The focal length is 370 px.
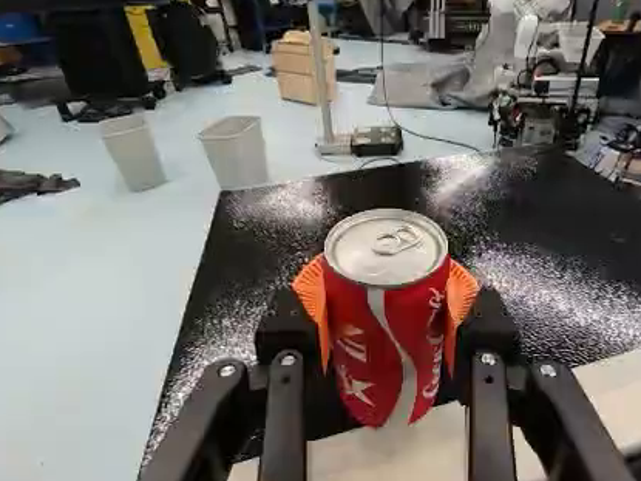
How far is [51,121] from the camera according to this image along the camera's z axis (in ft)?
13.23

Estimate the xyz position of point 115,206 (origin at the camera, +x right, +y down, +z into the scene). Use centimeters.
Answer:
(-113.9, -20.4, 233.6)

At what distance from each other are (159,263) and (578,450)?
73.75 inches

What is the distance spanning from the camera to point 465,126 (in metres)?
2.69

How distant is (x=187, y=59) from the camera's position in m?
4.48

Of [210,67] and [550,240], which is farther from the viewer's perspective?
[210,67]

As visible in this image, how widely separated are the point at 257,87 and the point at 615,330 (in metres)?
4.78

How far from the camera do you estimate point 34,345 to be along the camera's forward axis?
1504mm

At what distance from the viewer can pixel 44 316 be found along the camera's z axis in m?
1.63

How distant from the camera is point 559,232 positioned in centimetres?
33.3

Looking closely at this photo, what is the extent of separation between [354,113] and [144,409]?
2.70 meters

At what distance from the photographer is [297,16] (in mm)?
6448

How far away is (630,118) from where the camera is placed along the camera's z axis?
8.002ft

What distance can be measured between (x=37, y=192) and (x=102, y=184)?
1.232ft

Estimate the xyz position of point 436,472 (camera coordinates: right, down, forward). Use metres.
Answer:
(0.062, 0.123, 0.199)

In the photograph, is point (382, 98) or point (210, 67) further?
point (210, 67)

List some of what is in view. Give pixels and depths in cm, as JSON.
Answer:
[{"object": "black cloth", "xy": [14, 187], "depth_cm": 257.3}, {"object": "wood box", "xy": [303, 70], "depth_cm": 343.9}, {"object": "can", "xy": [388, 316], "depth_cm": 15.5}]

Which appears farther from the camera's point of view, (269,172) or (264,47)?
(264,47)
